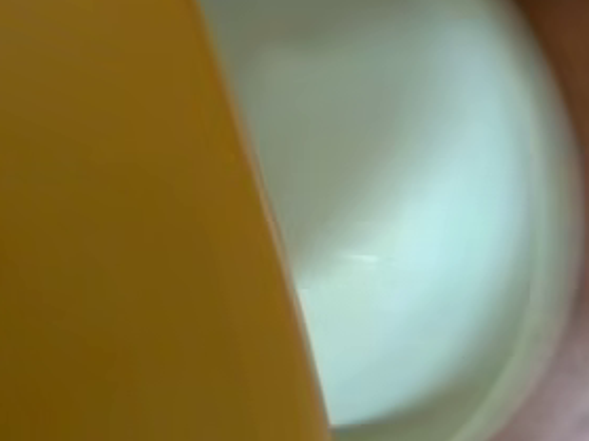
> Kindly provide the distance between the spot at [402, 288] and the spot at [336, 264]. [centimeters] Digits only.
2.0
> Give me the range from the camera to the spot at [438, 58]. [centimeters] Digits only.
17.4
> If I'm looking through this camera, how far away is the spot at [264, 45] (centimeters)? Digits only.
19.5
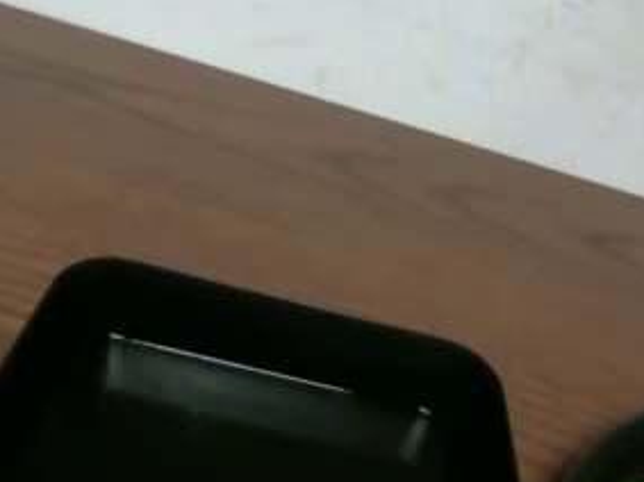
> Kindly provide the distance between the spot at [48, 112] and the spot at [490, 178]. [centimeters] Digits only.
31.5
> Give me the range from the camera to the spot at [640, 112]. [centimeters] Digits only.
56.0
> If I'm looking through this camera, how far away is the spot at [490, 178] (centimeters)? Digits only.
55.6
